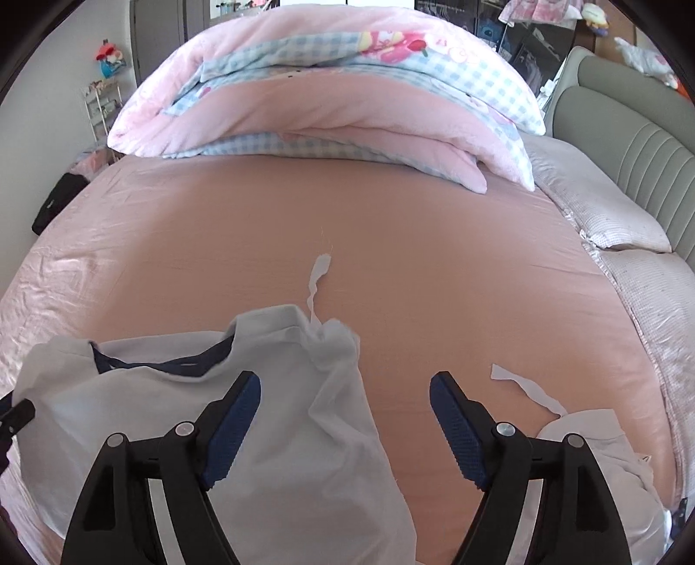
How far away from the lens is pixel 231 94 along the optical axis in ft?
1.126

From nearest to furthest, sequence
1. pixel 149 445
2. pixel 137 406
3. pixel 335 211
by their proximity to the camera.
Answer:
pixel 149 445 < pixel 137 406 < pixel 335 211

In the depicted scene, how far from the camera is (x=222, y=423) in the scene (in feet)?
0.246

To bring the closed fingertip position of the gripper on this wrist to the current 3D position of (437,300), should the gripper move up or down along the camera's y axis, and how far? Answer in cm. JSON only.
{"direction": "up", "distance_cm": 3.8}

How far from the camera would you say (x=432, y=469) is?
6.53 inches

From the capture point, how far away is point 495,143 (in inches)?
13.32

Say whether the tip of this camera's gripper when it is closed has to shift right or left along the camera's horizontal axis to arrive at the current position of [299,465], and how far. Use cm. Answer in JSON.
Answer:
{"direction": "left", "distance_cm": 3.1}

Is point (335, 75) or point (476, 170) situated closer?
point (335, 75)

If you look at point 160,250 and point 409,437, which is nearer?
point 409,437

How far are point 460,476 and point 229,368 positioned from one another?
0.189 meters

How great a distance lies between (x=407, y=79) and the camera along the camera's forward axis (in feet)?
1.044

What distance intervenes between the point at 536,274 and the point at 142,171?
37.70 inches

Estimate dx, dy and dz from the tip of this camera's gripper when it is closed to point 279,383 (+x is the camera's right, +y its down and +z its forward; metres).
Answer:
(-0.047, 0.019, 0.042)

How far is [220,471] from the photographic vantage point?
0.065m

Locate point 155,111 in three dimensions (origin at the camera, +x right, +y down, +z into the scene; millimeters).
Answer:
(-424, -420, 359)

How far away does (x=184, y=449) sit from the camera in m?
0.059

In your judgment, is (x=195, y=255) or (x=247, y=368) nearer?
(x=247, y=368)

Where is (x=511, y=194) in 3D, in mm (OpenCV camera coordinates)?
(334, -218, 440)

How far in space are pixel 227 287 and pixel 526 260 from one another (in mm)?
388

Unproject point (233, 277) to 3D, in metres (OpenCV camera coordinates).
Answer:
(-0.130, -0.028, 0.286)

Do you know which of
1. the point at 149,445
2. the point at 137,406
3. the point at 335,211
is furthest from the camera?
the point at 335,211

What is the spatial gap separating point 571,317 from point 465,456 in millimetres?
308

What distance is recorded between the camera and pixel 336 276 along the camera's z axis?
11.28 inches

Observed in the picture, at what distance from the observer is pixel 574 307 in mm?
263

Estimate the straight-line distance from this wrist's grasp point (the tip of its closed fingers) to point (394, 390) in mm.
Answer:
95

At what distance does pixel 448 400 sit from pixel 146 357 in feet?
0.901

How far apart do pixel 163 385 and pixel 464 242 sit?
36.6 centimetres
